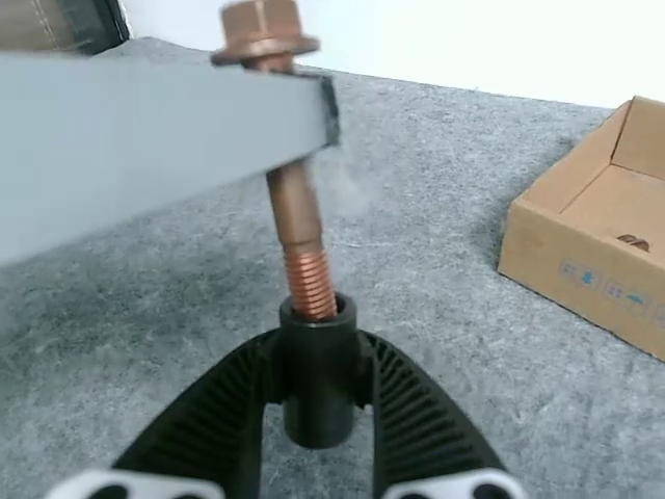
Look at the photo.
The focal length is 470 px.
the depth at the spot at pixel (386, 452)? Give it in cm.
Approximately 8.6 cm.
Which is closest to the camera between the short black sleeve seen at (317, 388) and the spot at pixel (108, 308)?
The short black sleeve seen at (317, 388).
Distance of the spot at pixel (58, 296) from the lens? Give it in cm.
Approximately 29.5 cm.
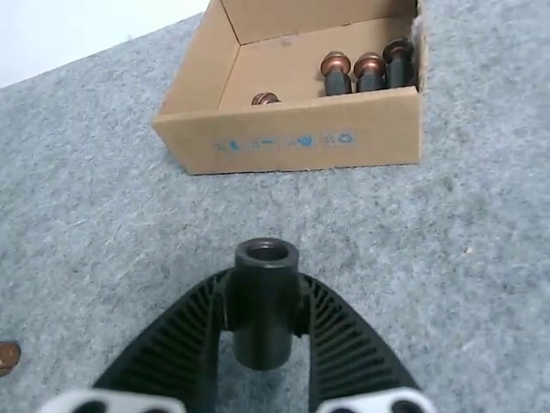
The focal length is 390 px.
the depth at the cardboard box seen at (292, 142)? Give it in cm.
Approximately 22.2 cm.
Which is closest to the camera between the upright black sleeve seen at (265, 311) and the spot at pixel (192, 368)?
The spot at pixel (192, 368).
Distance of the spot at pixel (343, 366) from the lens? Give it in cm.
Approximately 8.7 cm.
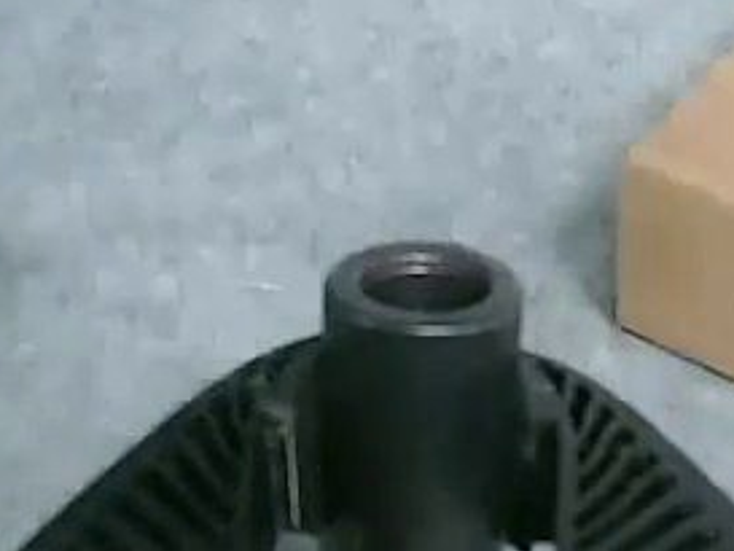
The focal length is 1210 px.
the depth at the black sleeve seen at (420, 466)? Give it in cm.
Approximately 11.5 cm.
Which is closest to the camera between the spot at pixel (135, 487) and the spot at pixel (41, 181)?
The spot at pixel (135, 487).
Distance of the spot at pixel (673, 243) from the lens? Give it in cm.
Approximately 26.0 cm.
